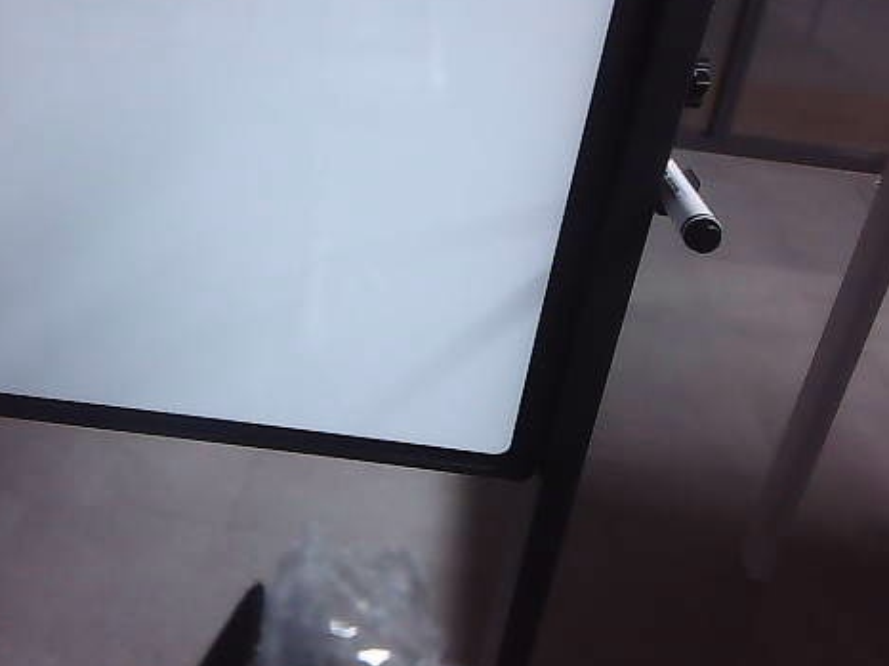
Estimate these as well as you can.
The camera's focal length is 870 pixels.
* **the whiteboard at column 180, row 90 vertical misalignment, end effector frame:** 0.065 meters down
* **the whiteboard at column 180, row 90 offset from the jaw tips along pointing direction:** 0.328 meters
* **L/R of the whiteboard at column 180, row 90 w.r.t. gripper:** left
